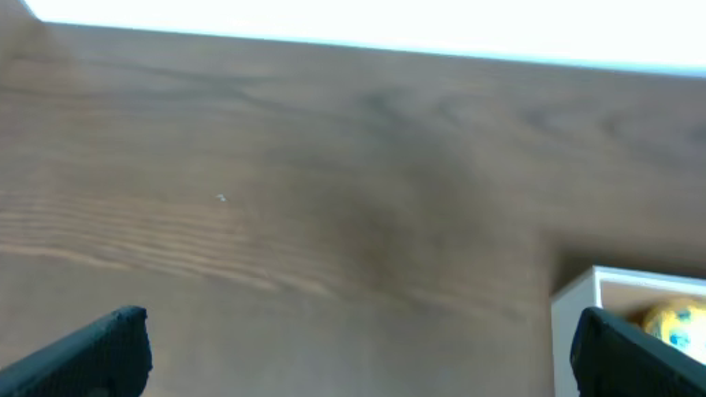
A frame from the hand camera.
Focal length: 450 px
**Question:** On which side, left or right, of the fingers is the ball?
a: left
b: right
**Answer:** b

**Question:** Quick check: fingertips to the ball, along the approach axis, how far?
a: 55.4 inches
b: 14.1 inches
c: 27.9 inches
d: 7.1 inches
**Answer:** d

